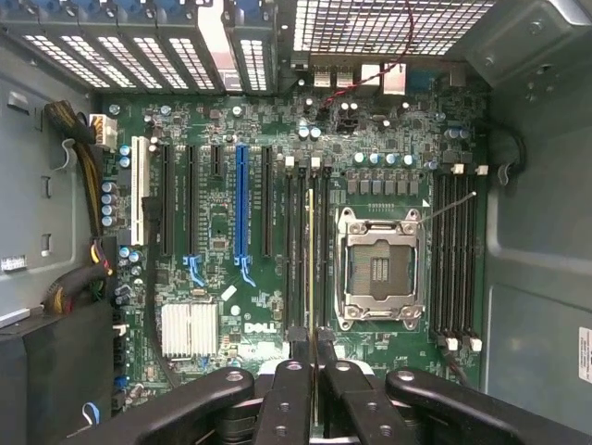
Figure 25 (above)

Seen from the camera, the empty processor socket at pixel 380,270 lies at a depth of 30.7 centimetres.
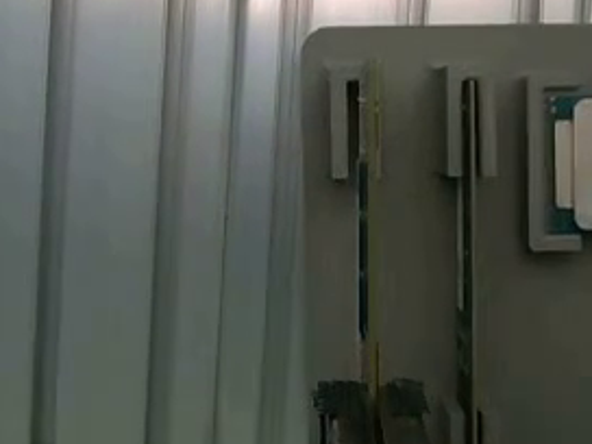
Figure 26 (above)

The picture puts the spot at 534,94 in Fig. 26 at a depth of 27.3 centimetres.
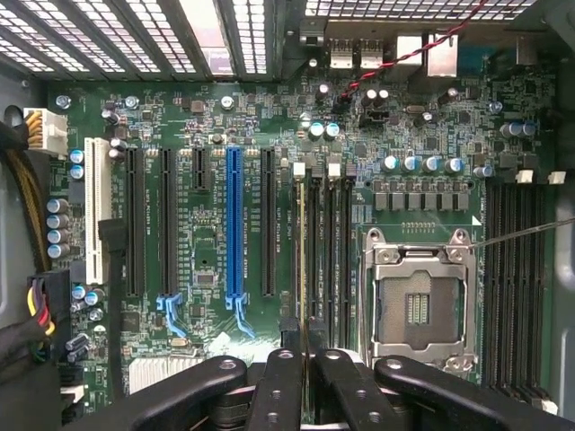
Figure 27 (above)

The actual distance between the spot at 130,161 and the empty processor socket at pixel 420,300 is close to 20.0 centimetres.
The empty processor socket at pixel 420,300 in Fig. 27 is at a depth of 22.6 centimetres.
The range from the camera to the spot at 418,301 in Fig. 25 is 30.9 centimetres.
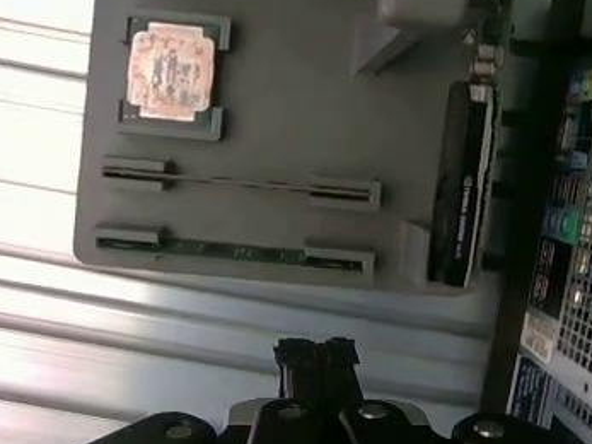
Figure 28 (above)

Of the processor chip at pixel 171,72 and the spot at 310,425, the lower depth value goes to the spot at 310,425.
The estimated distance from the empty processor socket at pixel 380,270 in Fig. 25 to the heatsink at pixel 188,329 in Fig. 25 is 16.6 centimetres.
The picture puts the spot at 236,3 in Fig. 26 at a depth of 29.3 centimetres.
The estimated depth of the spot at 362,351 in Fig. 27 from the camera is 22.5 centimetres.
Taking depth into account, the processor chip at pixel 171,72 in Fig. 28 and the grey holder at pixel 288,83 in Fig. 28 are 6.2 centimetres apart.
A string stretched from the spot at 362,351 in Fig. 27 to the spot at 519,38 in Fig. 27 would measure 20.9 centimetres.
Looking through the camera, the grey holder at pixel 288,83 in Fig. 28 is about 35.4 centimetres away.
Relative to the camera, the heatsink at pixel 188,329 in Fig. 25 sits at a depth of 29.9 centimetres.
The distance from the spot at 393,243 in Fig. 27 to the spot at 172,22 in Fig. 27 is 17.1 centimetres.
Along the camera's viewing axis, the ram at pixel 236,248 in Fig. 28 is 35.9 centimetres out.
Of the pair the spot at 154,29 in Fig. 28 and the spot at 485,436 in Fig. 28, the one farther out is the spot at 154,29 in Fig. 28.
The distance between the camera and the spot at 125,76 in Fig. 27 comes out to 21.0 centimetres.
